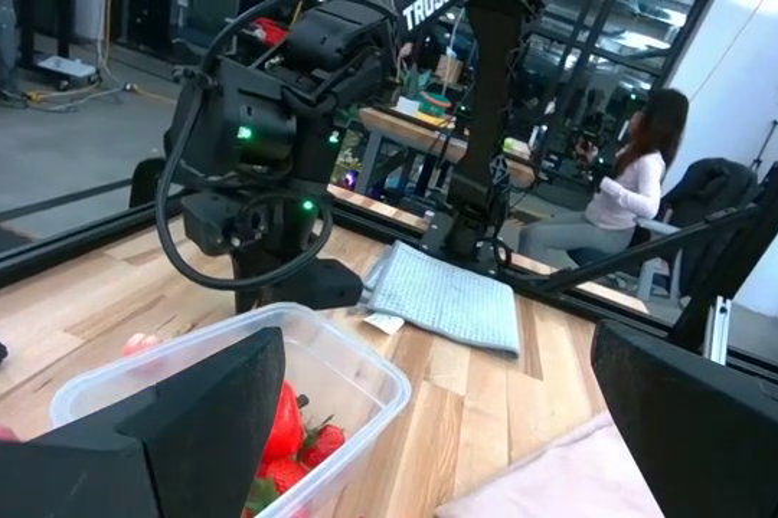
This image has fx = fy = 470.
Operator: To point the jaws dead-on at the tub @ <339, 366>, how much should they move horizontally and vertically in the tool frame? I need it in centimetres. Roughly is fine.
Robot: left: 5 cm, down: 13 cm
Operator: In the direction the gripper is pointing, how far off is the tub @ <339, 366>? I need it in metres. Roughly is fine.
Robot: ~0.19 m
